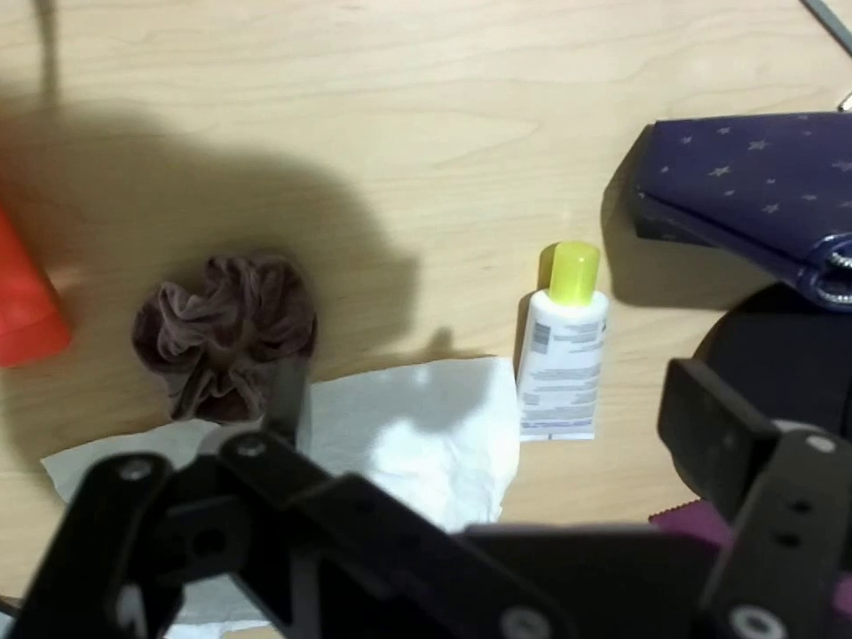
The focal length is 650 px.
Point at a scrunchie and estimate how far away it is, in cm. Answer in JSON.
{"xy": [225, 334], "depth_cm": 31.5}
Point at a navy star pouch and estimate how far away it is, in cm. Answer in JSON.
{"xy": [780, 177], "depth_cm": 25.1}
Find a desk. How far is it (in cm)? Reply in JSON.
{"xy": [417, 115], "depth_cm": 30.7}
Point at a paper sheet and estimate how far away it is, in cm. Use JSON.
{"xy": [417, 426], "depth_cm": 37.7}
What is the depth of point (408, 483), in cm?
39.5
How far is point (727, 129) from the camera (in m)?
0.292
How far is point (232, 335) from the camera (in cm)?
31.7
